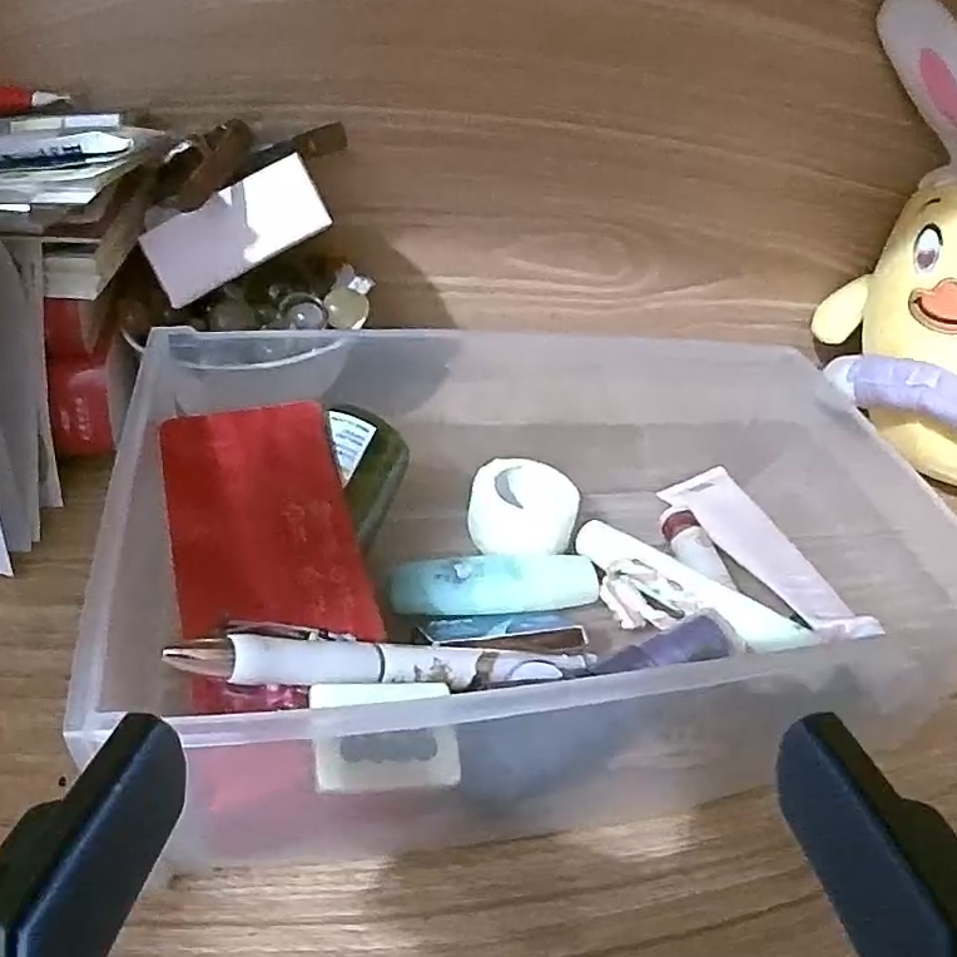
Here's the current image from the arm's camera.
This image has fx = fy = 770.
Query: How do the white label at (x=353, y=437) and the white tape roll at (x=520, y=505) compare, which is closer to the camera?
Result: The nearer one is the white label.
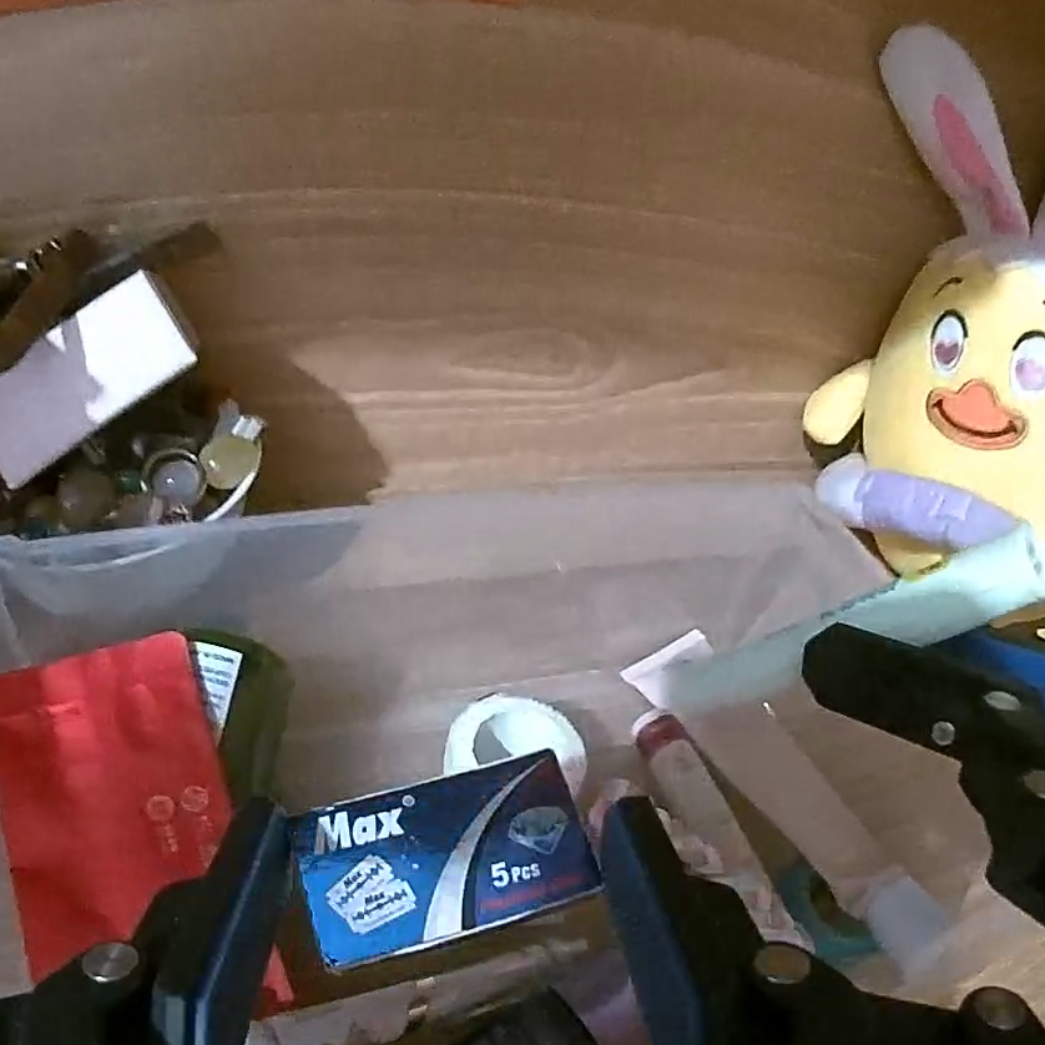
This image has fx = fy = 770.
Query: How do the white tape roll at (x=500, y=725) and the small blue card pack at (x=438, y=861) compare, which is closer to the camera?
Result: The nearer one is the small blue card pack.
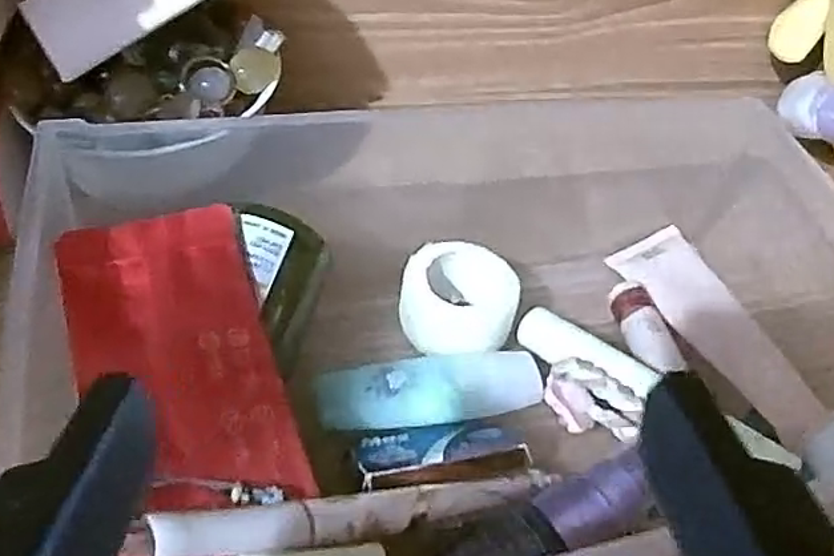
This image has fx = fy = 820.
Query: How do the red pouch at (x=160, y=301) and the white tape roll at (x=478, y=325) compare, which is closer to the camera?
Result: The nearer one is the red pouch.
